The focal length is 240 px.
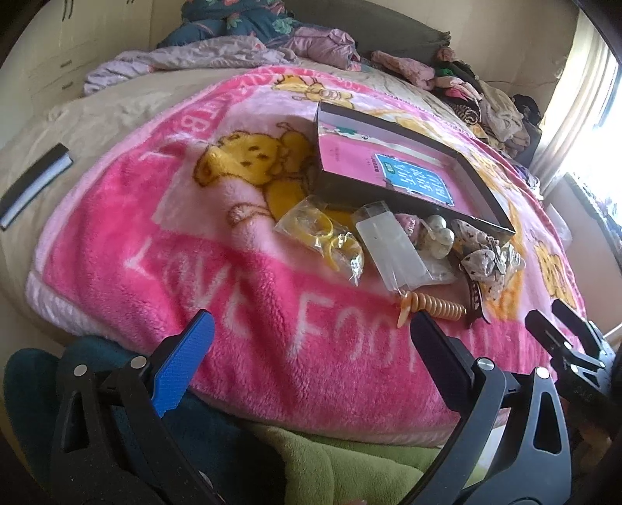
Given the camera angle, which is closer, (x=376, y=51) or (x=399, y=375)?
(x=399, y=375)

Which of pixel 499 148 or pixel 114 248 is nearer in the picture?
pixel 114 248

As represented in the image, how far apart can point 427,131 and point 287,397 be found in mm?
669

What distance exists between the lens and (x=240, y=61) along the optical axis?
626 mm

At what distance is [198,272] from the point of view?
175 mm

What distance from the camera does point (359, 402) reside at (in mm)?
155

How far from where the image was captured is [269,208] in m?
0.219

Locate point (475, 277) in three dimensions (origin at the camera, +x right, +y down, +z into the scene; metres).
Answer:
(0.157, 0.028, 0.188)

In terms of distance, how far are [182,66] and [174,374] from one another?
0.961 metres

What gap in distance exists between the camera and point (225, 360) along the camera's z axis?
0.494 feet

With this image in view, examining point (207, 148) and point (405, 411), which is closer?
point (405, 411)

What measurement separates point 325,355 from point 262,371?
48mm

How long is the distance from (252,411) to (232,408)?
1.6 cm

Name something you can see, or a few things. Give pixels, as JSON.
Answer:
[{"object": "dark book", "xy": [35, 183]}]

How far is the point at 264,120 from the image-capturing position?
33.1 cm

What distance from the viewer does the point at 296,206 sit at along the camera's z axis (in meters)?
0.214

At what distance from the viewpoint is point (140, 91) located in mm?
423

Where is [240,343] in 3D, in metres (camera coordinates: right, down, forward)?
(-0.051, 0.069, 0.157)
